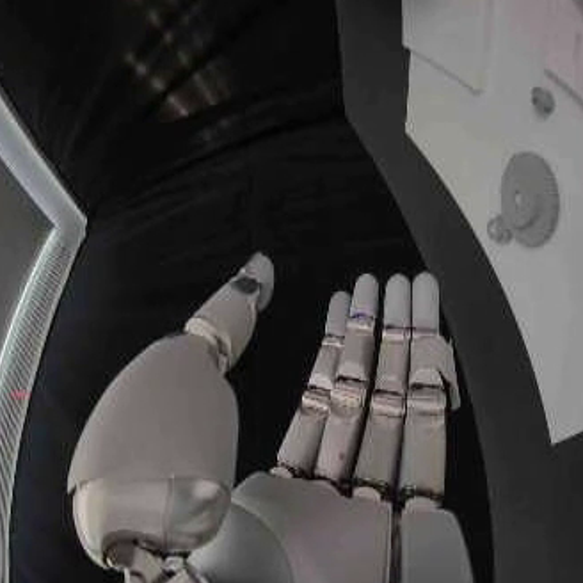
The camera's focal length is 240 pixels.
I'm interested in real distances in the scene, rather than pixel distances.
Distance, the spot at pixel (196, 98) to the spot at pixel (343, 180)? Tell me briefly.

My estimate is 96 cm.

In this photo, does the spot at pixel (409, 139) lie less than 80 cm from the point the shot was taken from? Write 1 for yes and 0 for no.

1

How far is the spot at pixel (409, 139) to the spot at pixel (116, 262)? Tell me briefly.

Best guess: 147 cm.

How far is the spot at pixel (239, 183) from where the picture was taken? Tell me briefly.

Approximately 126 cm.

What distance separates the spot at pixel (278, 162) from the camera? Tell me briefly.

It's roughly 128 cm from the lens.

